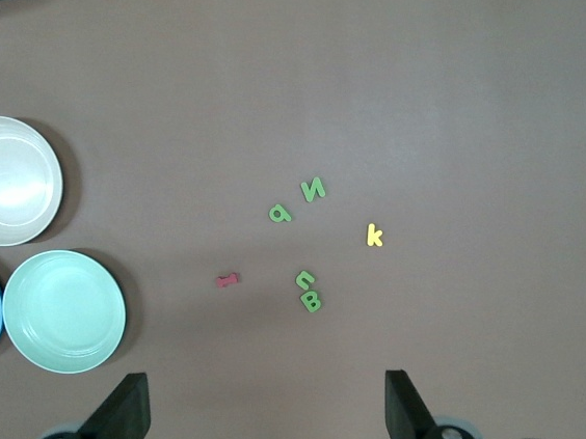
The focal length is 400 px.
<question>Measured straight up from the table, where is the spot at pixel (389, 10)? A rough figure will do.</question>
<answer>0 millimetres</answer>
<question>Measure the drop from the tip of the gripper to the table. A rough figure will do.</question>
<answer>456 millimetres</answer>
